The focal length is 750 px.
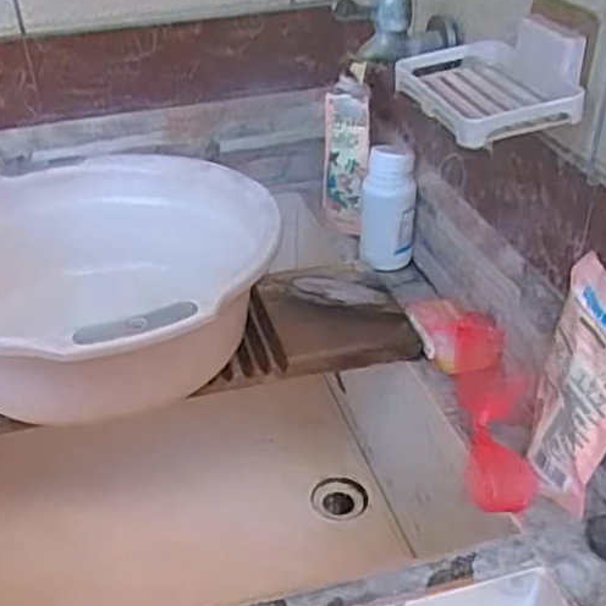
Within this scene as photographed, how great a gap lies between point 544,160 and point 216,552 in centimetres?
50.5

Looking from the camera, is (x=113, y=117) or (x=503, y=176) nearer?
(x=503, y=176)

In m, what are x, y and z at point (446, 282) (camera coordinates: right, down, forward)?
(0.141, -0.019, 0.752)

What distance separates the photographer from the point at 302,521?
2.555 ft

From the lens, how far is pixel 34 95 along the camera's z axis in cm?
84.5

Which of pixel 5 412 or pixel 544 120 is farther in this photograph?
pixel 5 412

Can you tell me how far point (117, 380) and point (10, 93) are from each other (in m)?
0.446

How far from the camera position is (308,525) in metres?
0.775

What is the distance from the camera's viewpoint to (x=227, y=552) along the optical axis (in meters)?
0.777

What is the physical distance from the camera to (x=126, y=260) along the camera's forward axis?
74.4 cm

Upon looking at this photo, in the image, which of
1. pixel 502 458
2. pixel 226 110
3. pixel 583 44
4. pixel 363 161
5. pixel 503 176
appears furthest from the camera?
pixel 226 110

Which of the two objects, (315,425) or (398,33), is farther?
(315,425)

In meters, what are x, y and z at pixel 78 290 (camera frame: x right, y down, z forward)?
(-0.222, -0.012, 0.744)

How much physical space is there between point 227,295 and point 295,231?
42.3 cm

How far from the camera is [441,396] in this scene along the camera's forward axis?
637mm

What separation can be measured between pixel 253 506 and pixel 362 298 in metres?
0.256

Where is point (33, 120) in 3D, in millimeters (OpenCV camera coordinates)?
(-305, -205, 866)

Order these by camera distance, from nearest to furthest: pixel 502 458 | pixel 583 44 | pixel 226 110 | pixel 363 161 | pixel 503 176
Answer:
pixel 583 44 < pixel 502 458 < pixel 503 176 < pixel 363 161 < pixel 226 110

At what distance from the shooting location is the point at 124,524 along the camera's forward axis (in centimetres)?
79.2

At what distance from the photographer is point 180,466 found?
830 millimetres

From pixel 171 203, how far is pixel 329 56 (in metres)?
0.309

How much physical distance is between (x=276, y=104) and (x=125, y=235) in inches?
11.78

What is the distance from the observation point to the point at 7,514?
2.558 ft
